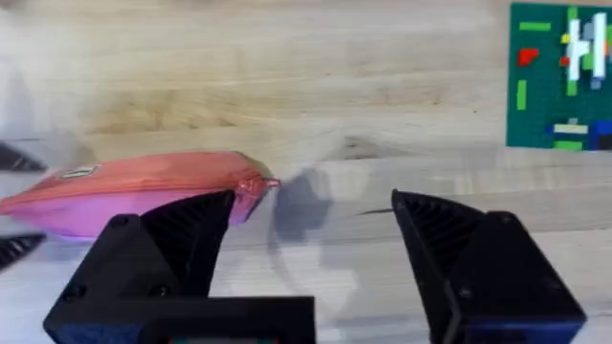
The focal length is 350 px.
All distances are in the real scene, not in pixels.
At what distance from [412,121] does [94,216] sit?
0.330 meters

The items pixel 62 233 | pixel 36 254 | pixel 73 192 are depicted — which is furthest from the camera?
pixel 36 254

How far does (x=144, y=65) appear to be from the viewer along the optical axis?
0.393 m

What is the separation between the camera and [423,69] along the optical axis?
0.387 metres

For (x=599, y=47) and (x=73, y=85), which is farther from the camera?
(x=73, y=85)

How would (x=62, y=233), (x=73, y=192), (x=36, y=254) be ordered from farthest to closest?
(x=36, y=254) → (x=62, y=233) → (x=73, y=192)

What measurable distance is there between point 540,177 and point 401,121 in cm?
16.2

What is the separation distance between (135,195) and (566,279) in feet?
1.443

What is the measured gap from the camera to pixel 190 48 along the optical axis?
393 millimetres

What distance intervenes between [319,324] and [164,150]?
0.835 feet

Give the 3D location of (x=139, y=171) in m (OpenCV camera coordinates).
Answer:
(-0.157, 0.004, 0.322)

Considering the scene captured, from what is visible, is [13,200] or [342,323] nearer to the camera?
[13,200]

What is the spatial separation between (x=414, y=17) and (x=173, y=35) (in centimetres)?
27.1

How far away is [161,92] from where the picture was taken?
392mm

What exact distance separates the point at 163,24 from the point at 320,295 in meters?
0.350

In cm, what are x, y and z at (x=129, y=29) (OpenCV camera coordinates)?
(-20.4, -15.7, 39.6)

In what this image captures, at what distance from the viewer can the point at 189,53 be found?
15.48 inches

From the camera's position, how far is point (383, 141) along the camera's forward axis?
0.385 metres

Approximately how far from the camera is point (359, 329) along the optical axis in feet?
1.230

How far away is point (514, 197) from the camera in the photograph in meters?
0.378

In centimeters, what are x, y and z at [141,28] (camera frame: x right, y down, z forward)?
(-19.1, -15.8, 39.5)

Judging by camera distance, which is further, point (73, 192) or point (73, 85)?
point (73, 85)

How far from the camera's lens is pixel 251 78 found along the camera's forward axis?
0.391m
